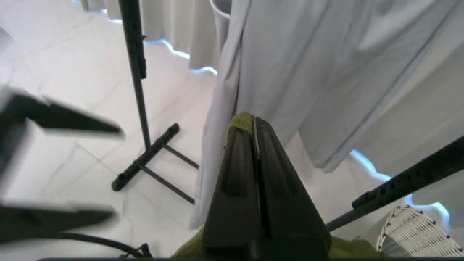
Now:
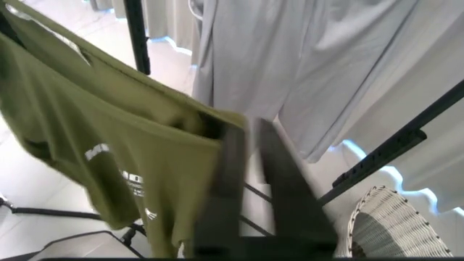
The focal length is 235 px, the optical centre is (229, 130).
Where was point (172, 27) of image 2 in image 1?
[169, 29]
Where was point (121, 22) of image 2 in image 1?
[114, 22]
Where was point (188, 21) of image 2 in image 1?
[187, 22]
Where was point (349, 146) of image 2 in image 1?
[355, 156]
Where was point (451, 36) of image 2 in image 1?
out of view
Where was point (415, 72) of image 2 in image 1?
[431, 80]
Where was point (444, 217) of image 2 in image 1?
[458, 234]
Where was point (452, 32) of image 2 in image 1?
out of view
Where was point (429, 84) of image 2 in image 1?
[447, 93]
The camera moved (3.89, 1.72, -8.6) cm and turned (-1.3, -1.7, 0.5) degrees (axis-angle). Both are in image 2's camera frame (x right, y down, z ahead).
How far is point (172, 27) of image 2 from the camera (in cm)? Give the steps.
Match in image 1: (169, 29)
Lens distortion: small
With the camera's turn undone = (169, 29) rotated by (1.3, 1.7, -0.5) degrees = (175, 24)
Parallax in x = 175 − 172 = 3 px, too small to triangulate
Depth by eye ≈ 153.9 cm
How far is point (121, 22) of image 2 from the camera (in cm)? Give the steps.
Match in image 1: (114, 22)
Lens distortion: small
With the camera's turn undone = (114, 22) rotated by (1.3, 1.7, -0.5) degrees = (120, 18)
Parallax in y = 18 − 22 = -4 px, too small to triangulate
Depth by eye ≈ 169.8 cm
